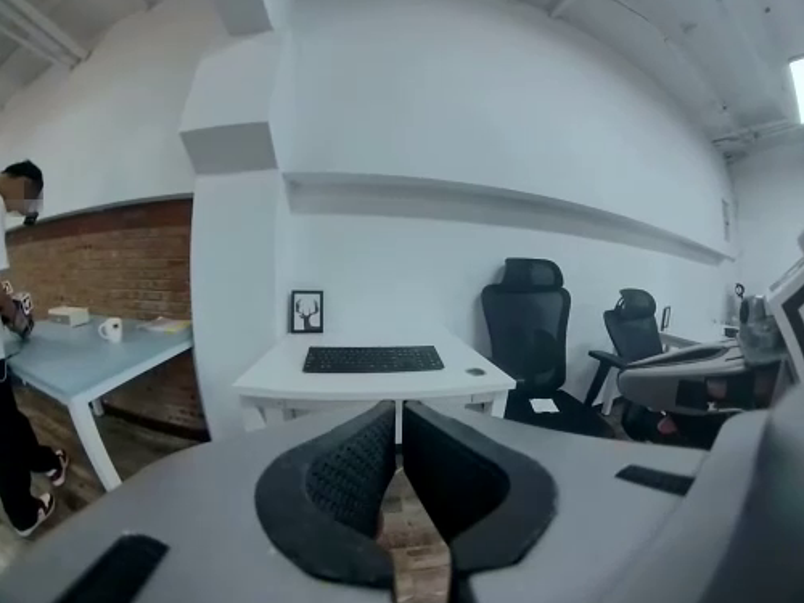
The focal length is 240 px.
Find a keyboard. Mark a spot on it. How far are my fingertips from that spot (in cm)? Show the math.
Where the fingertips would meet: at (414, 392), depth ≈ 11.0 cm
Keyboard: at (372, 359), depth ≈ 75.6 cm
Ahead = object depth − fingertip depth = 75.6 − 11.0 = 64.6 cm
Right of the fingertips ≈ -9.1 cm
Down from the fingertips ≈ 20.0 cm
Distance = √(ahead² + right² + down²) = √(64.6² + (-9.1)² + 20.0²) = 68.2 cm
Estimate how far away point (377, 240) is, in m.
1.156
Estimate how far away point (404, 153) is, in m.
0.988
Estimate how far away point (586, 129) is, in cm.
112.9
